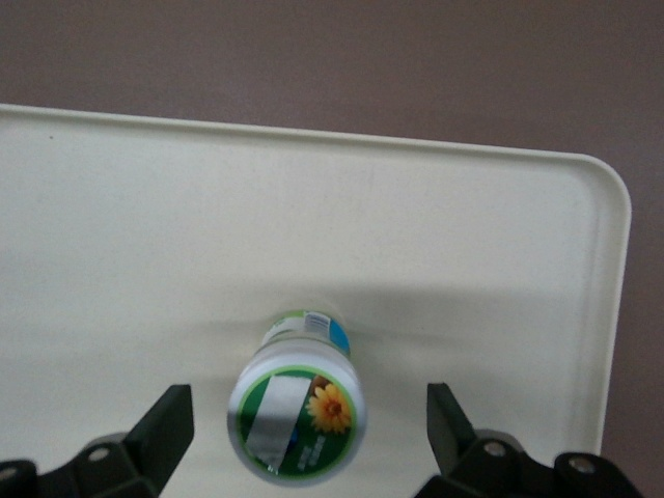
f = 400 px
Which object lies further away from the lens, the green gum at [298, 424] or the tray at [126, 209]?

the tray

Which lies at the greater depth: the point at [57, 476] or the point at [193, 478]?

the point at [193, 478]

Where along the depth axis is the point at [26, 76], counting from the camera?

218 mm

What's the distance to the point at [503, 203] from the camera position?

233 mm

